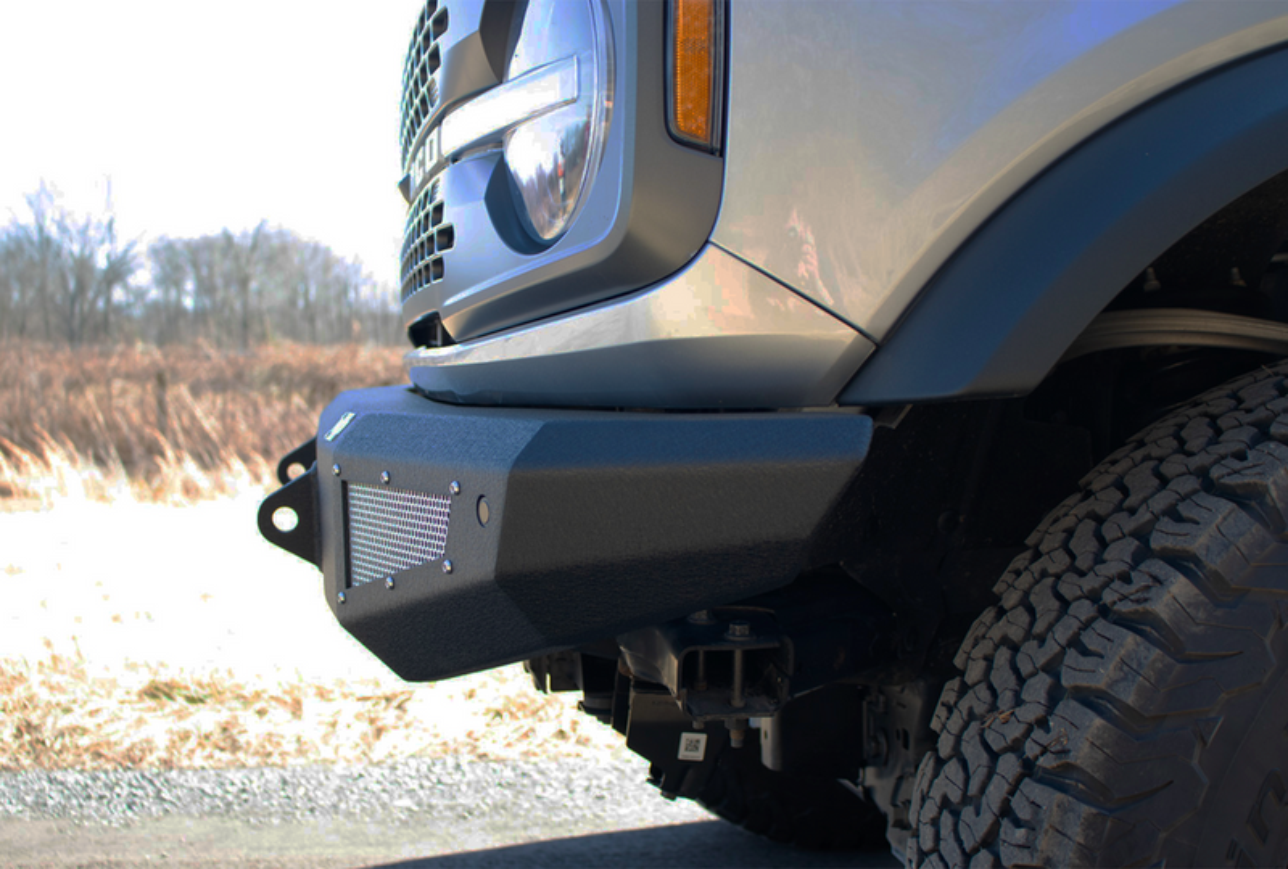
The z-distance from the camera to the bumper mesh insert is 1.25 m.
